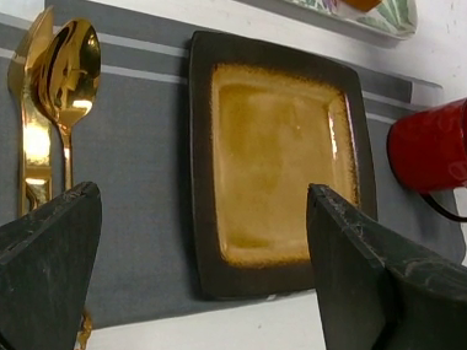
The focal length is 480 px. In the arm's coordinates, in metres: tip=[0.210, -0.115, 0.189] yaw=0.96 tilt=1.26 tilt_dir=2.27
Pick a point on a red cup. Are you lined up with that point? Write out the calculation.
Red cup: at (451, 146)
Spot straight below the gripper: (32, 233)
Offset right in the picture ~ 0.350 m
Offset up in the picture ~ 0.094 m
Picture right, in the arm's axes = (cos(yaw), sin(yaw)) = (cos(0.96), sin(0.96)) = (0.574, 0.819)
Picture up, in the arm's axes = (-sin(yaw), cos(yaw)) = (-0.819, 0.574)
Move = offset right * picture right + offset up * picture up = 0.350 * (0.574, 0.819) + 0.094 * (-0.819, 0.574) = (0.124, 0.341) m
Goal = tip + move = (0.210, -0.115) + (0.124, 0.341) = (0.334, 0.226) m
Distance to move = sqrt(0.124**2 + 0.341**2) = 0.363 m
Lined up (within 0.02 m)? 0.363 >= 0.02, so no
